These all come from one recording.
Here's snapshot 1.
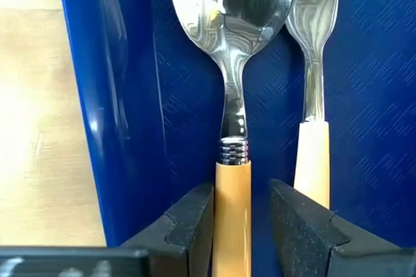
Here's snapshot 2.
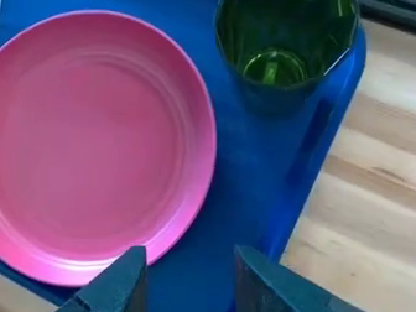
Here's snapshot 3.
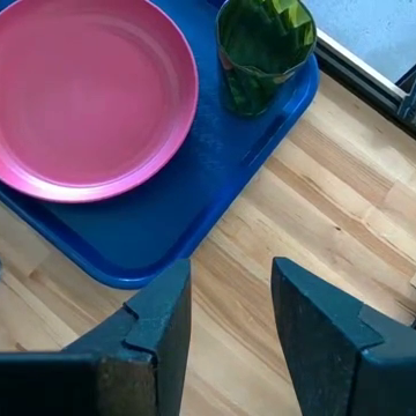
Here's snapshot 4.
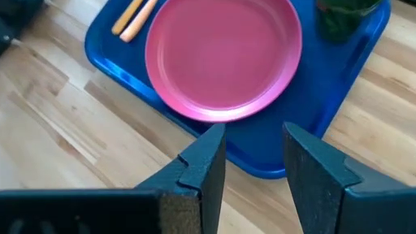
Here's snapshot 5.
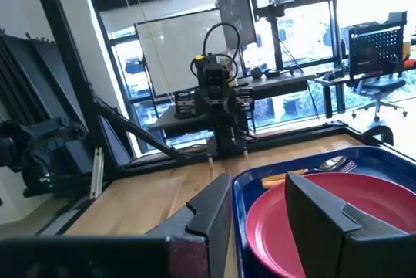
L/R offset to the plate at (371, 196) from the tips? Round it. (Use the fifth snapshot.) 21 centimeters right.
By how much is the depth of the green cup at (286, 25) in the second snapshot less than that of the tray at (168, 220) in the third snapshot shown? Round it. 9 centimeters.
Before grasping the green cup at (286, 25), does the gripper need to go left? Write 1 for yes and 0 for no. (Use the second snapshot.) 0
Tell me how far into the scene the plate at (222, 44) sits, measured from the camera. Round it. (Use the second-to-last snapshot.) Approximately 44 centimeters.
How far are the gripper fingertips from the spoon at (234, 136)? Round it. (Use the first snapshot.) Approximately 3 centimeters.
